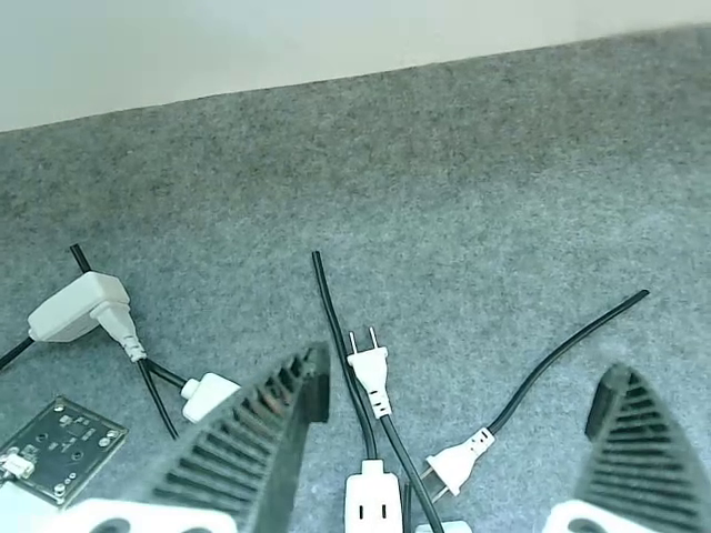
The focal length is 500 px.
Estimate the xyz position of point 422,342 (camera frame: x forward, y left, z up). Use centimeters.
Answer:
(30.5, -3.5, -4.6)

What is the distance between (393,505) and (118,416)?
0.568 ft

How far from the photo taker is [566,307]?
0.305 meters

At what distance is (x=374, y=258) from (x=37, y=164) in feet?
0.868

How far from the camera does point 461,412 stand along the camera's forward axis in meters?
0.291

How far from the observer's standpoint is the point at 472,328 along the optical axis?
30.6 cm

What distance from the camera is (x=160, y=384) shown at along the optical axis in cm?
30.7

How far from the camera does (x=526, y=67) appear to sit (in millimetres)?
365

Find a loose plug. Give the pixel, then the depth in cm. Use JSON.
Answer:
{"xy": [369, 362], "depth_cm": 29.0}

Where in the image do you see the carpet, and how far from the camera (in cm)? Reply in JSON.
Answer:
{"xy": [500, 167], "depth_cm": 33.9}

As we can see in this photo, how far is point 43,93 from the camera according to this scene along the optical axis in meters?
0.356

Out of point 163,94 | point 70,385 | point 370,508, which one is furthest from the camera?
point 163,94

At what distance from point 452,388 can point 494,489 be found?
58 mm

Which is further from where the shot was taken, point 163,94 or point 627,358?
point 163,94

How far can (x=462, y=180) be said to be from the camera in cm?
33.8

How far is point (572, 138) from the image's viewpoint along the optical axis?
34.2 centimetres

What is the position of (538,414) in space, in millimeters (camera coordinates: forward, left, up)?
(289, -99, -85)

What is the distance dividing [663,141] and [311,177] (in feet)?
0.780

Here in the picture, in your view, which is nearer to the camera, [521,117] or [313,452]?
[313,452]
